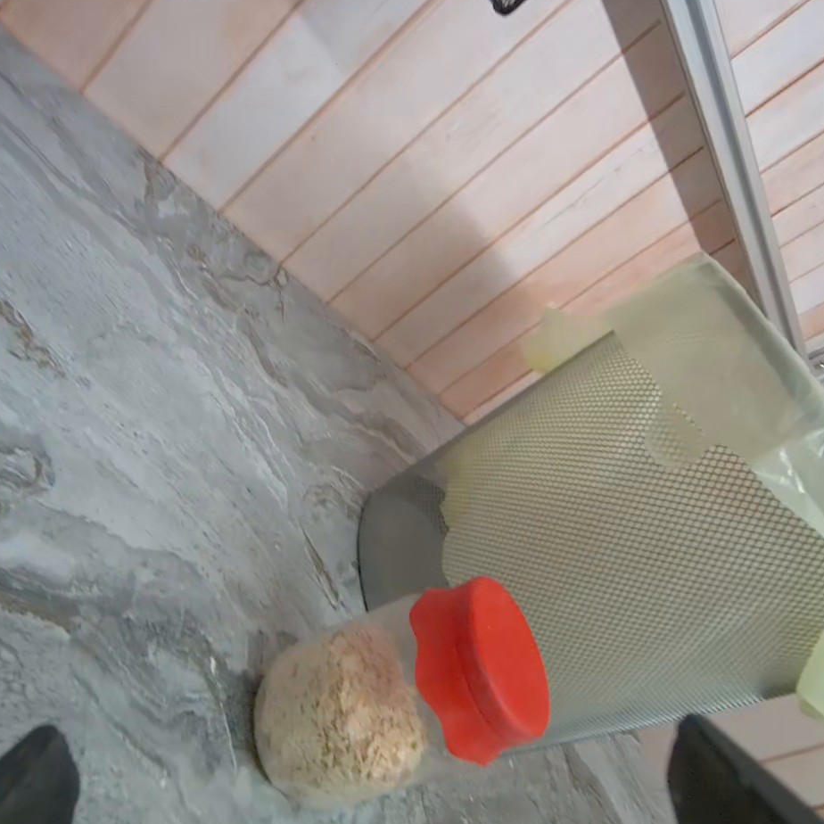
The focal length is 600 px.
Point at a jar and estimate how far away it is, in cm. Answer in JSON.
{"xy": [397, 700], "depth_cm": 24.9}
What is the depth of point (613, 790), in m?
0.586
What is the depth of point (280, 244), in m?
0.588
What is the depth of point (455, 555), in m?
0.425
